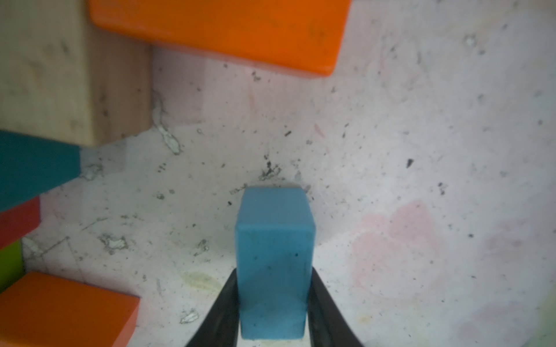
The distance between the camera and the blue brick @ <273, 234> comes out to 0.069 m.
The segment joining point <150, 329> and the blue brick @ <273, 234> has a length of 0.125 m.
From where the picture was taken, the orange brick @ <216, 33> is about 0.046 m away.
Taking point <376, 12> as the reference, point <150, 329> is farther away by 0.057 m.
